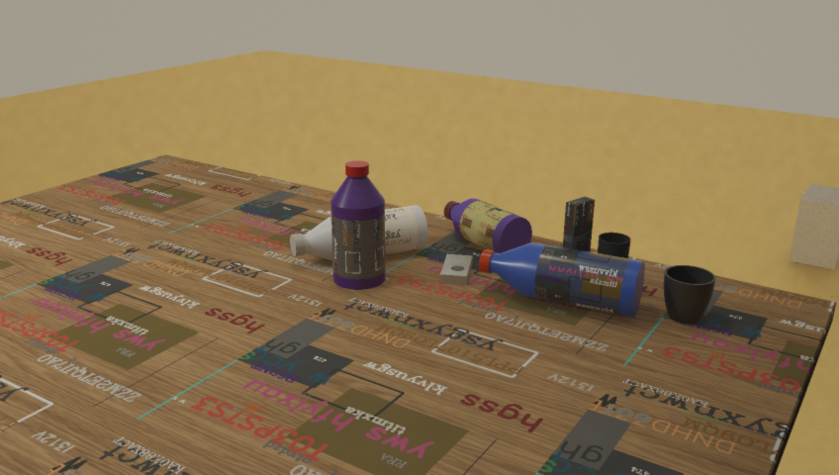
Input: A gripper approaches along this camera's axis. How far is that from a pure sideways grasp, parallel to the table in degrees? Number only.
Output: 21
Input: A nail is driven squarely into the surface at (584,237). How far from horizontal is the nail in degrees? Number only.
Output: 0
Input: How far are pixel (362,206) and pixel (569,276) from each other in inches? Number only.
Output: 11
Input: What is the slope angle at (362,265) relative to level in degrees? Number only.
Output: 90
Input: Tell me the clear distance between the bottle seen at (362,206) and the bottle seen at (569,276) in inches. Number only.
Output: 5
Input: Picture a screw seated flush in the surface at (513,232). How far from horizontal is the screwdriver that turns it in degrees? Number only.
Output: 0
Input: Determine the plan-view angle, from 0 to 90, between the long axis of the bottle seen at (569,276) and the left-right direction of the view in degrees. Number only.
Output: 25
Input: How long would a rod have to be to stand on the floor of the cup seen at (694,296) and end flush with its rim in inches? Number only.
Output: 2
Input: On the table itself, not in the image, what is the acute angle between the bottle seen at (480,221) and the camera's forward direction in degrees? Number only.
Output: 37
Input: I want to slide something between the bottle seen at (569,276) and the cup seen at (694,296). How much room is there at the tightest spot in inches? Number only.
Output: 1
